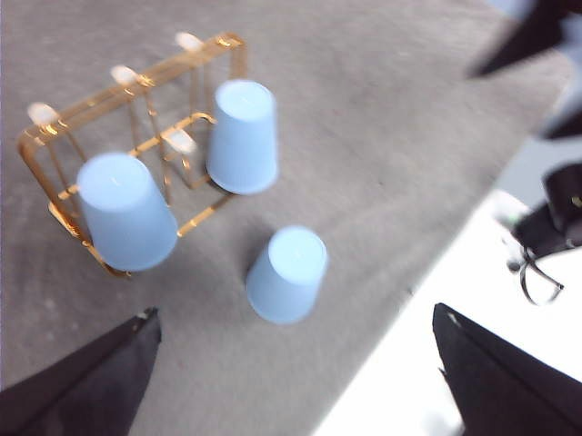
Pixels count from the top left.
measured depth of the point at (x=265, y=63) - 658 mm
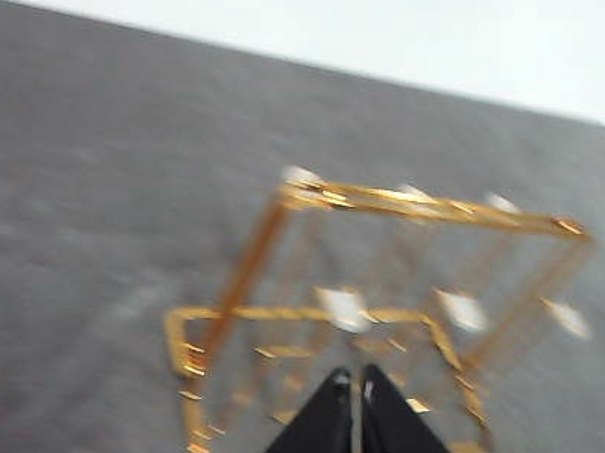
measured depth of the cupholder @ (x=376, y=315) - 567 mm
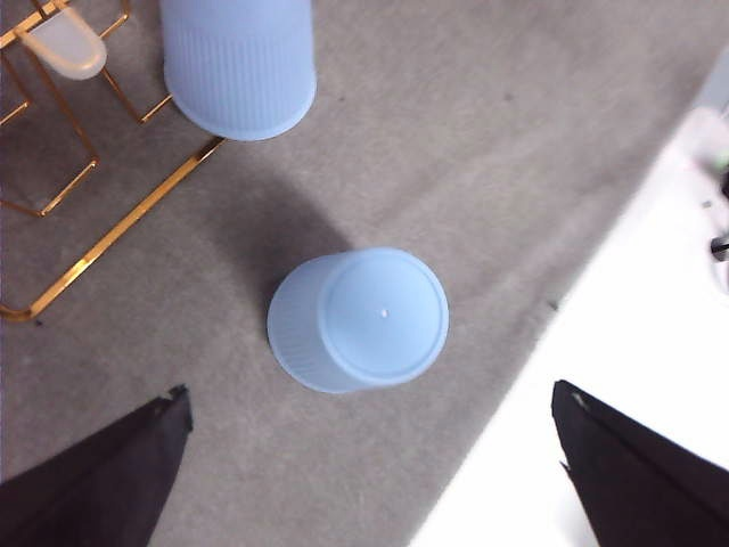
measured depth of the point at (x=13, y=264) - 298 mm
